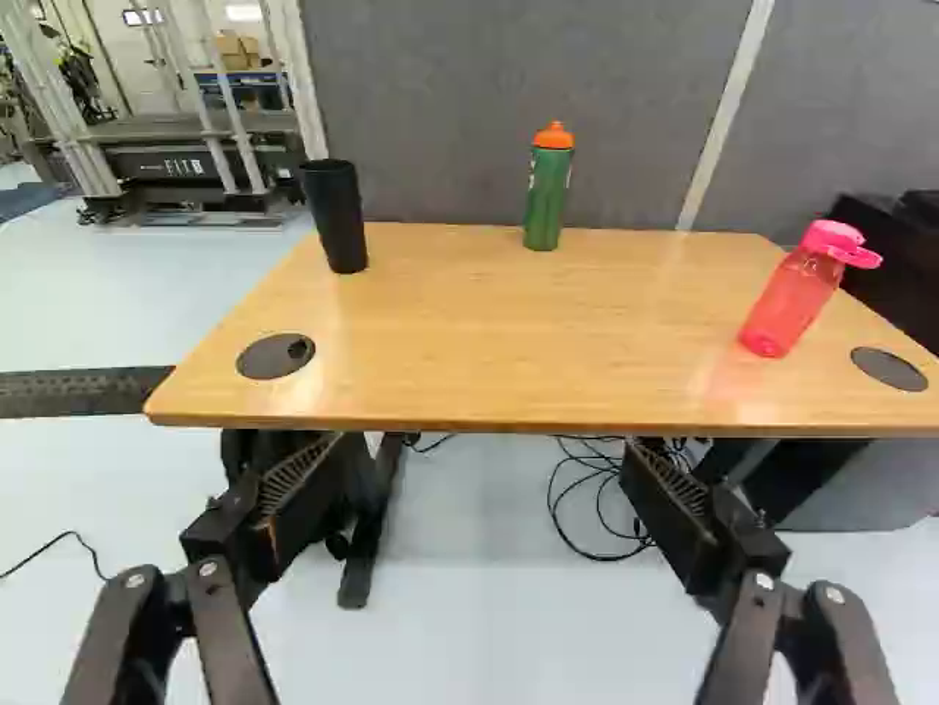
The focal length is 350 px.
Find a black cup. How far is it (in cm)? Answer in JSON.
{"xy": [335, 216], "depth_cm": 53.7}
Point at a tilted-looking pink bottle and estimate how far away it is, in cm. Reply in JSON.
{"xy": [793, 294], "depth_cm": 40.8}
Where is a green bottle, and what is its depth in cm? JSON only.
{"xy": [546, 193], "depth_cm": 64.2}
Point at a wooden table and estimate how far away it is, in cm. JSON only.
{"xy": [484, 338], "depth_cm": 48.7}
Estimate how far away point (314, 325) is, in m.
0.492
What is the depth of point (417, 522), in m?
0.917
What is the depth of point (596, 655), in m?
0.717
